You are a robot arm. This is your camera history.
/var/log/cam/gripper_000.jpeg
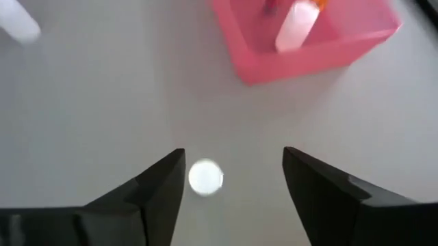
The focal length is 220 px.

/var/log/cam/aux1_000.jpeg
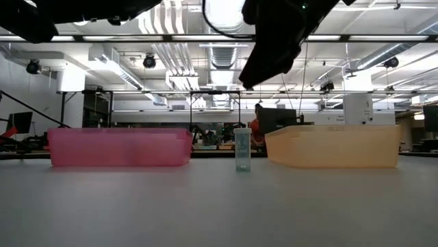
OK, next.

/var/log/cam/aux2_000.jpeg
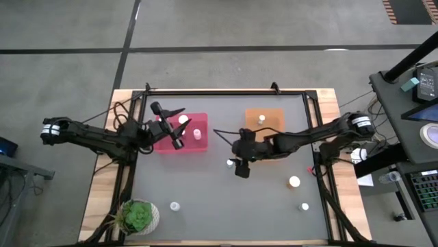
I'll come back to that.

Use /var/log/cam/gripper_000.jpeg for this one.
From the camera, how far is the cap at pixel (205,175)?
0.171m.
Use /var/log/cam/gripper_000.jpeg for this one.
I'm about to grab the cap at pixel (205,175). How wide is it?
0.028m.
